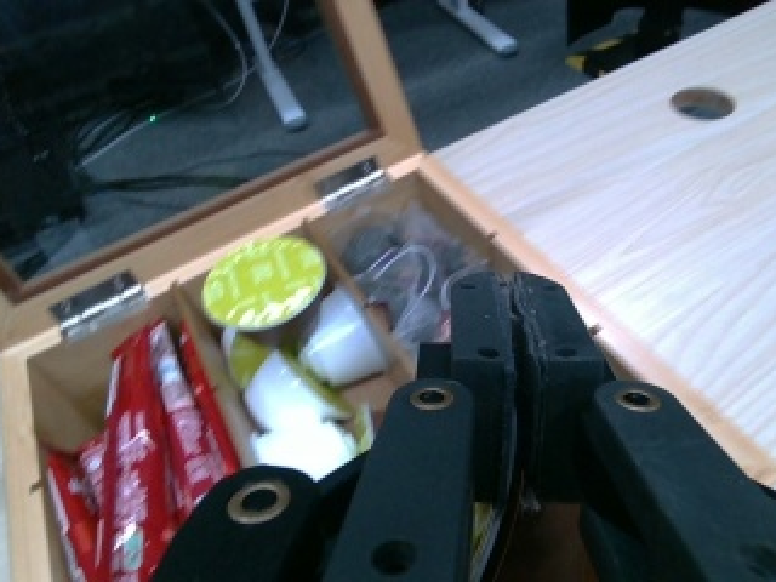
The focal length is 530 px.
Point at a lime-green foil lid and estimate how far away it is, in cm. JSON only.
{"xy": [263, 284], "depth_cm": 22.7}
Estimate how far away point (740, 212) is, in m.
0.35
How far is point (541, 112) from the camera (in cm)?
45.0
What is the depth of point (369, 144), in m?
0.29
